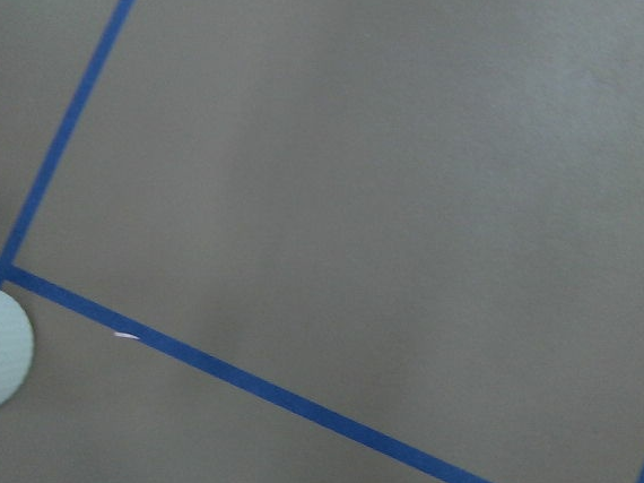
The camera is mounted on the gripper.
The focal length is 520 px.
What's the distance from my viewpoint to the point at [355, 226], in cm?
30.8 centimeters

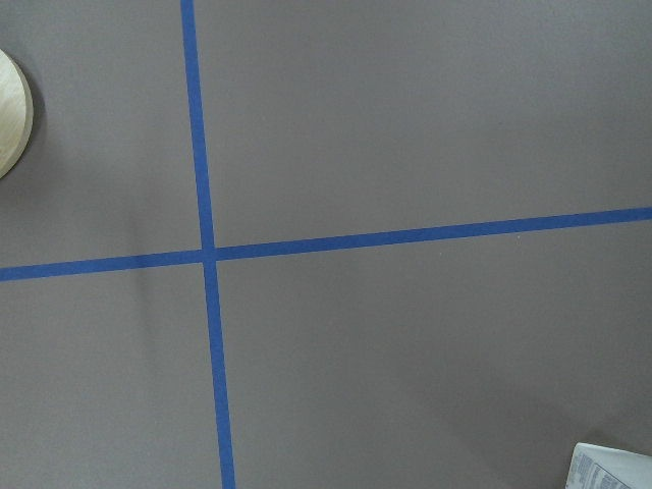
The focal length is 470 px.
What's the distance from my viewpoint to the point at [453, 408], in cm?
36.4 centimeters

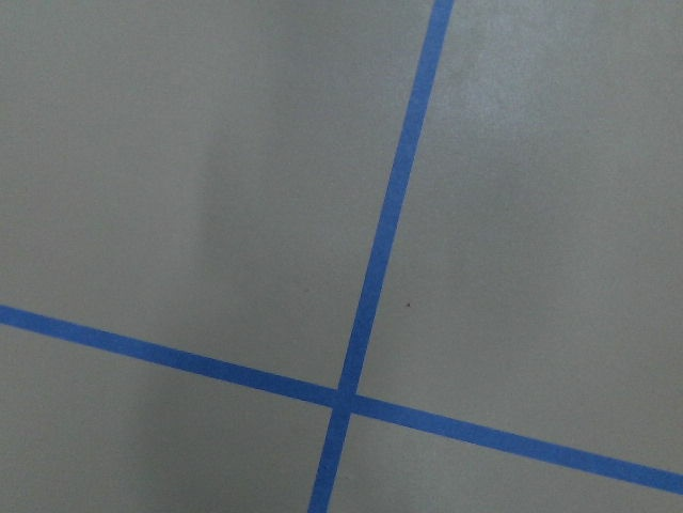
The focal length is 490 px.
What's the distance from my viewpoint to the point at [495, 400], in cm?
25.7 centimeters

